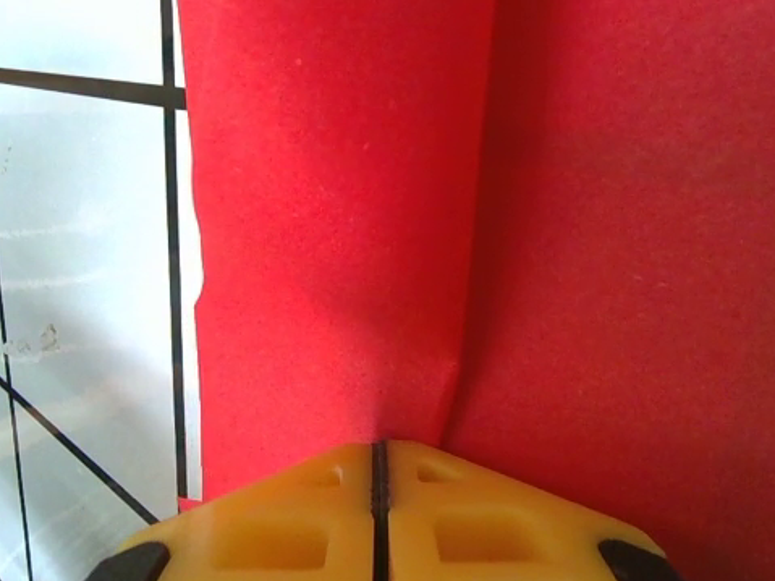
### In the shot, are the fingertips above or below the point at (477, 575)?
In the shot, the fingertips are above the point at (477, 575).

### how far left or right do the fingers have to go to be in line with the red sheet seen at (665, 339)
Estimate: 0.028 m right.

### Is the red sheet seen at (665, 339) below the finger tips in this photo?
No.

